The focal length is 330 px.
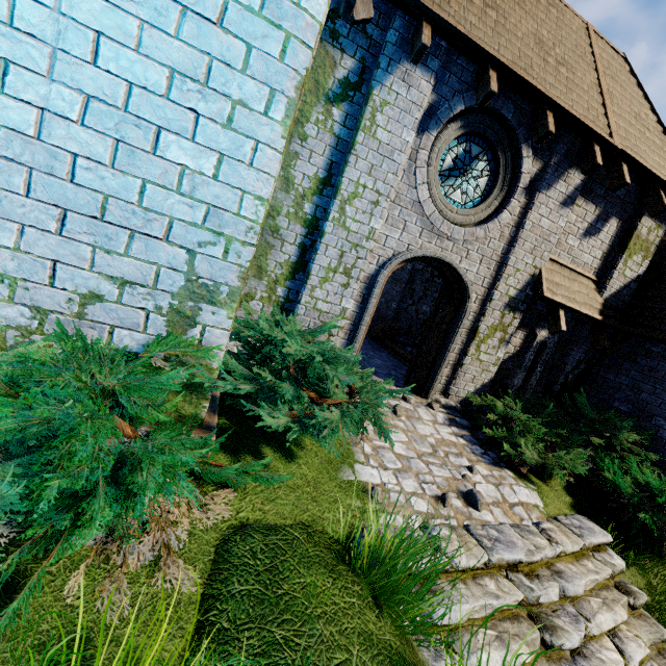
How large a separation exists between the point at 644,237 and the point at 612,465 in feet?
17.3

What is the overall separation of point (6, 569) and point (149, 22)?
3313 millimetres

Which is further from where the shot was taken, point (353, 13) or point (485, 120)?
point (485, 120)

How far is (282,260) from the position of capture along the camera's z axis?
5.79 meters

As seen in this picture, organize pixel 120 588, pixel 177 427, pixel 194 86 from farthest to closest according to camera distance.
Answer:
1. pixel 177 427
2. pixel 194 86
3. pixel 120 588

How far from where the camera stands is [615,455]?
21.5ft

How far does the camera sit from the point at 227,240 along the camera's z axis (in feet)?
8.84

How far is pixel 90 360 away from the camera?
2111 mm

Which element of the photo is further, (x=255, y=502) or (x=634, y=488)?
(x=634, y=488)

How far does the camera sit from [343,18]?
4.61 meters

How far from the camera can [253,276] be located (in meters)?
5.73

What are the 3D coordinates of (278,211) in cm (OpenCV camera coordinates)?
(-91, -202, 555)

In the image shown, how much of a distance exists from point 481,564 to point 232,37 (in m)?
5.29

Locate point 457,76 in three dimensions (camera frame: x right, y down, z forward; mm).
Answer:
(2101, -4333, 5625)

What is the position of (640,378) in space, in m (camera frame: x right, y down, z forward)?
(7.02, 1.03, 7.60)

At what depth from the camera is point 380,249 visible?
611 cm

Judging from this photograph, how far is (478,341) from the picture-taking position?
716 centimetres

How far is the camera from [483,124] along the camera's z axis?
6.11 meters

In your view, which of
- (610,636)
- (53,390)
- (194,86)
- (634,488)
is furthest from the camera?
(634,488)

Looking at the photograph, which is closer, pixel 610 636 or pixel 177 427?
pixel 177 427

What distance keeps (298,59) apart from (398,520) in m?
4.44

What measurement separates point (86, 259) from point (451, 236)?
5.80 meters

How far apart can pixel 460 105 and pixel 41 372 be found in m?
6.84
